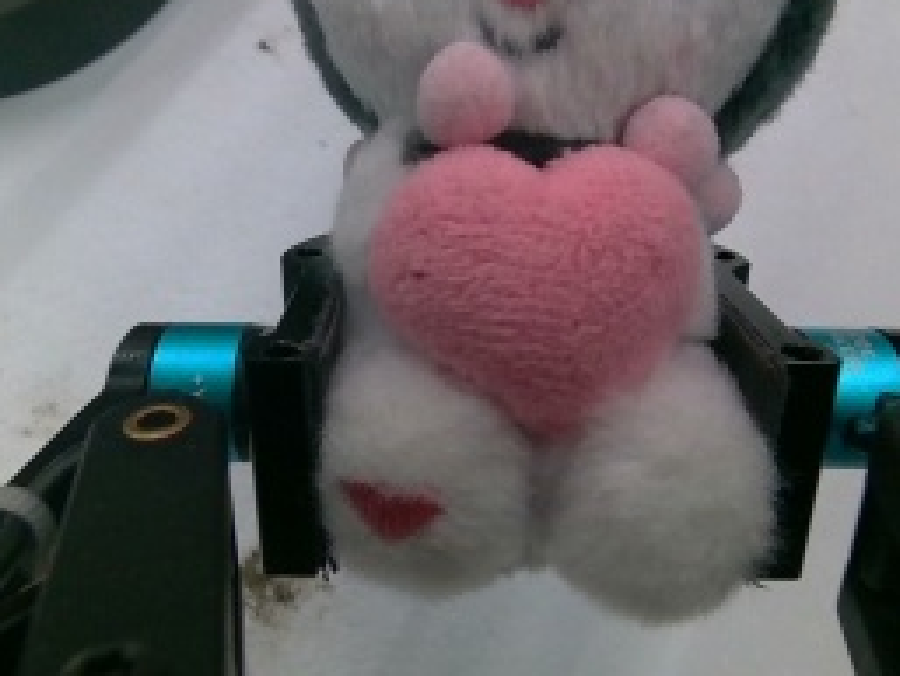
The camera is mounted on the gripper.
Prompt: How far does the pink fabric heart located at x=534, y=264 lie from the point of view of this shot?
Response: 0.055 metres

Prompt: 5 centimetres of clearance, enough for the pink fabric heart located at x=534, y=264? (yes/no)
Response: yes

